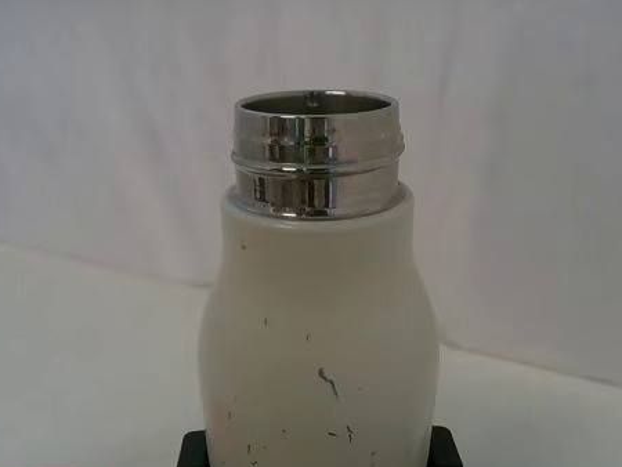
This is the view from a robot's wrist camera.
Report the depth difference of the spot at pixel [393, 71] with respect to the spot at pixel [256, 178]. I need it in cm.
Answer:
roughly 26.0cm
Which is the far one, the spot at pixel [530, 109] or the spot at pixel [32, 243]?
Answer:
the spot at pixel [32, 243]
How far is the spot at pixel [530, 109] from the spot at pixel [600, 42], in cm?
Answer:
roughly 5.1cm
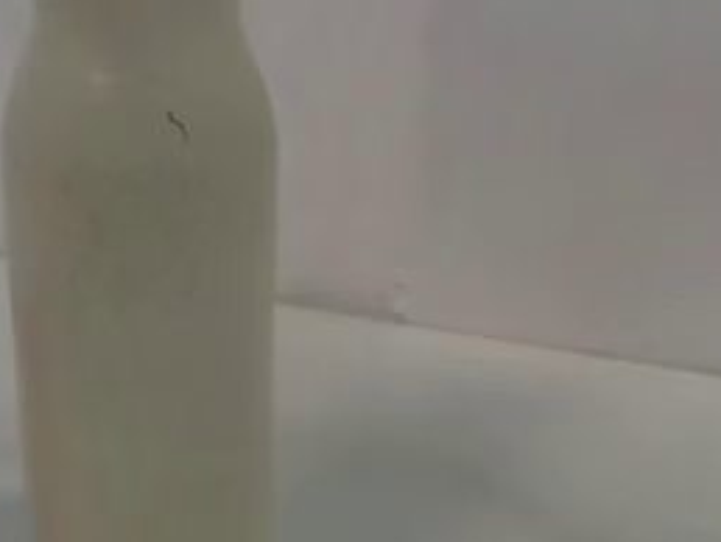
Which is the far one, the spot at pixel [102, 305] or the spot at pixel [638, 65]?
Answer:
the spot at pixel [638, 65]
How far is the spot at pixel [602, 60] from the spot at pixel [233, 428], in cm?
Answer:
roughly 28.9cm
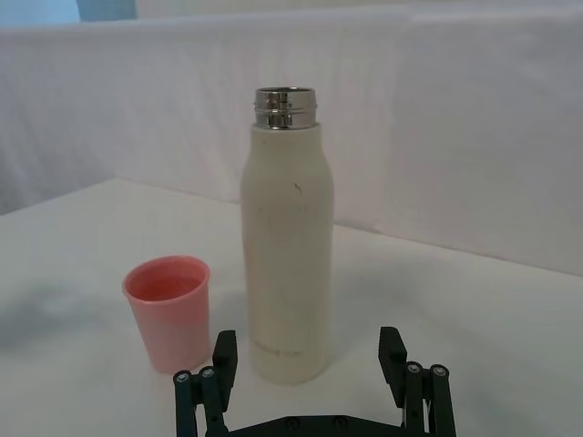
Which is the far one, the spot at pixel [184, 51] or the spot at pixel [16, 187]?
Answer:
the spot at pixel [16, 187]
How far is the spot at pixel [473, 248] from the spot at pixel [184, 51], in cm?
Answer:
roughly 51.7cm
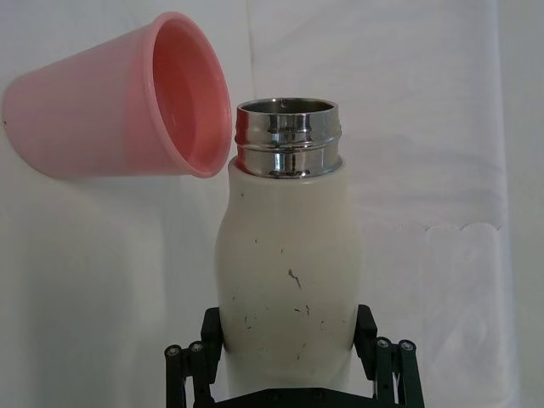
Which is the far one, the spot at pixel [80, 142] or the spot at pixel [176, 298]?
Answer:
the spot at pixel [176, 298]
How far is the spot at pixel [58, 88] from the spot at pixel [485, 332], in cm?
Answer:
roughly 46.7cm
